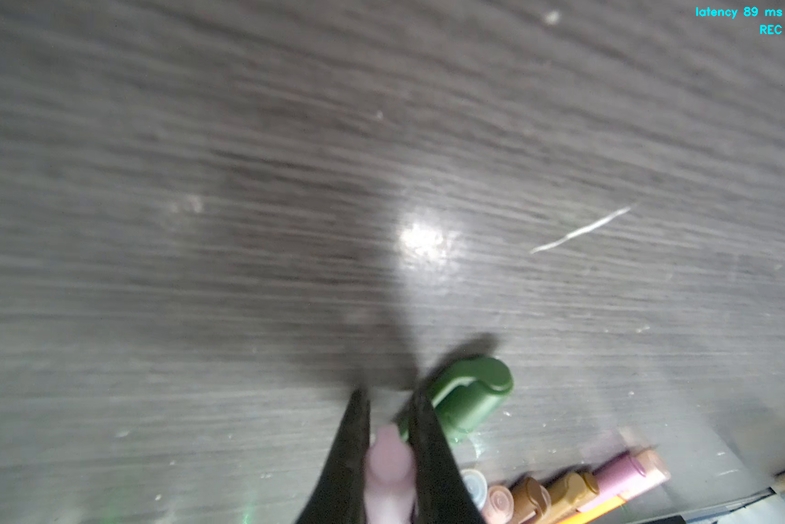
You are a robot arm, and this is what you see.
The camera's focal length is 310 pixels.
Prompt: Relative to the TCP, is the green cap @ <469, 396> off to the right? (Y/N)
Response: Y

